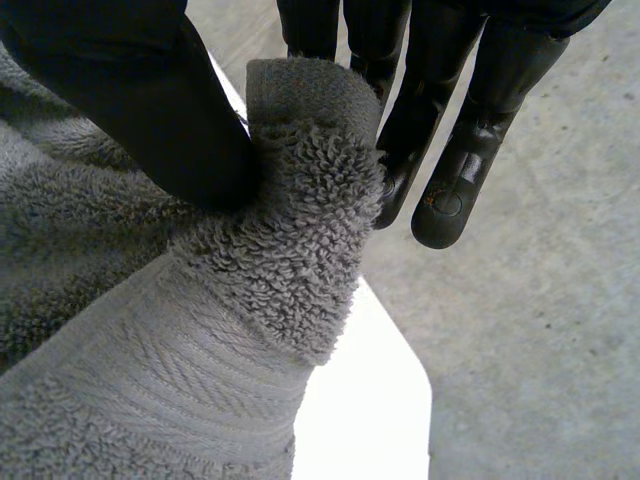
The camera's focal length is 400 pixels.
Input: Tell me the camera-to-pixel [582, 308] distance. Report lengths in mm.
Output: approximately 584 millimetres
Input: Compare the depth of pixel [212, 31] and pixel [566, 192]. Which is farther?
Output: pixel [212, 31]
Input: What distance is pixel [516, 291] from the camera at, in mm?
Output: approximately 608 millimetres
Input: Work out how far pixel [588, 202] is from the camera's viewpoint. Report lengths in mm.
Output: approximately 546 millimetres
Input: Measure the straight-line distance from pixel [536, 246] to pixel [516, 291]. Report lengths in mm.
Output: approximately 77 millimetres
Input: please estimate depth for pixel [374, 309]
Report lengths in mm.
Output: approximately 646 millimetres
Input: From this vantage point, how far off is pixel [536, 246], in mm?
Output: approximately 582 millimetres
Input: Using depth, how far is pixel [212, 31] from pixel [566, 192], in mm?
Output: approximately 603 millimetres
